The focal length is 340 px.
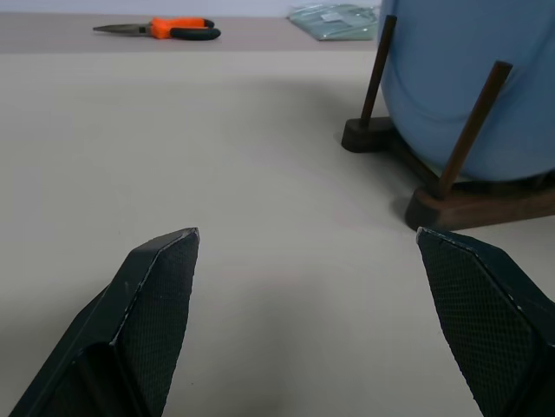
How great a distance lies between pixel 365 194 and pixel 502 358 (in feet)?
0.57

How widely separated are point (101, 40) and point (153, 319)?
19.83 inches

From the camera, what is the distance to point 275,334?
131 mm

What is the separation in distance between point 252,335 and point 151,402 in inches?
2.56

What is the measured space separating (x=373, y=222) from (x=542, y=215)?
0.13 metres

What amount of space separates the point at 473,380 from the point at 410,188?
0.607 ft

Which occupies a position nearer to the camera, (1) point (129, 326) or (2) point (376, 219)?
(1) point (129, 326)

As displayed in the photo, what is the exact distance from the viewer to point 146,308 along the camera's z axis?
6.6 cm

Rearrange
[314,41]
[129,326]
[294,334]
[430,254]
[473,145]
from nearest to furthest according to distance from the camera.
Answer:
[129,326] → [430,254] → [294,334] → [473,145] → [314,41]

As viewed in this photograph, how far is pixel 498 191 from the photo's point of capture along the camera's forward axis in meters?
0.22

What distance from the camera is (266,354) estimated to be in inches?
4.85

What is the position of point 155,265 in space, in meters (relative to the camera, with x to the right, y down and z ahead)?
(-0.026, 0.012, 0.072)

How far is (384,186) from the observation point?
0.24 m

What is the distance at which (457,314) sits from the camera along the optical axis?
0.08 m

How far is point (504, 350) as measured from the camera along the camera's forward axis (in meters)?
0.06

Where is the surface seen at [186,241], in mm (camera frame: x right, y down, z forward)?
(-25, 9, 93)

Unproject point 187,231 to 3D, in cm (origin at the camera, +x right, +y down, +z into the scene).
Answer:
(-2.5, 0.6, 9.7)

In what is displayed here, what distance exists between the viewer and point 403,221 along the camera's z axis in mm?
215

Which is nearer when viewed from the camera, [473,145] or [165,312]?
[165,312]

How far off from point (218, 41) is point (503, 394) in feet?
1.75

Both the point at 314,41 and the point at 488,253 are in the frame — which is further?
the point at 314,41

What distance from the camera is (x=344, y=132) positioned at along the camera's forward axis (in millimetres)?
280

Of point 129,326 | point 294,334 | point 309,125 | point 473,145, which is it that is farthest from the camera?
point 309,125
